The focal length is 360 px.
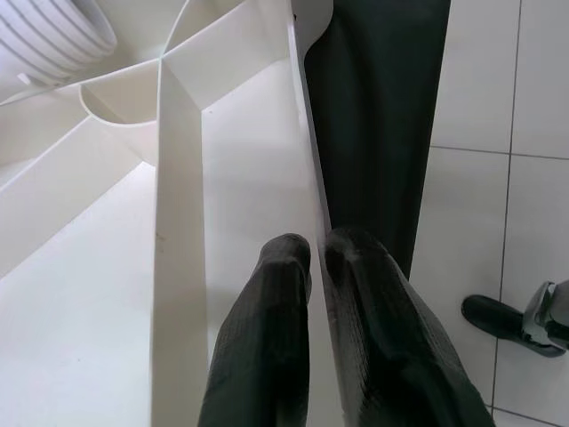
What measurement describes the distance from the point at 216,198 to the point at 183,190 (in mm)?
16

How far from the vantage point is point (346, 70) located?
0.178 metres

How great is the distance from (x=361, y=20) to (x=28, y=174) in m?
0.179

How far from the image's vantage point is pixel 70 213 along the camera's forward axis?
18.4 centimetres

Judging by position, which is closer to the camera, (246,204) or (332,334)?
(332,334)

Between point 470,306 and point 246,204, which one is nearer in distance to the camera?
point 246,204

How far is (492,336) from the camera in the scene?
0.731 m

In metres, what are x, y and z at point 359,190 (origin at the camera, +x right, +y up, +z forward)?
(0.030, 0.009, 0.153)

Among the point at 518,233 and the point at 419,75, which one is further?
the point at 518,233

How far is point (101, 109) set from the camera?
0.570ft

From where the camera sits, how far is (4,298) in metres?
0.178

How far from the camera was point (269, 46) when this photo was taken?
18.0 cm

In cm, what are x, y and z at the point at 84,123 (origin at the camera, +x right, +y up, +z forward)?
(-9.4, 4.1, 16.6)

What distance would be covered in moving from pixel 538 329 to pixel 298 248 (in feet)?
2.100

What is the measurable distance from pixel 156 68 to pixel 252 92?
4.7cm

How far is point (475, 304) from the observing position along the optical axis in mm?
736

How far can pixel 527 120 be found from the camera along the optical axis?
2.820ft
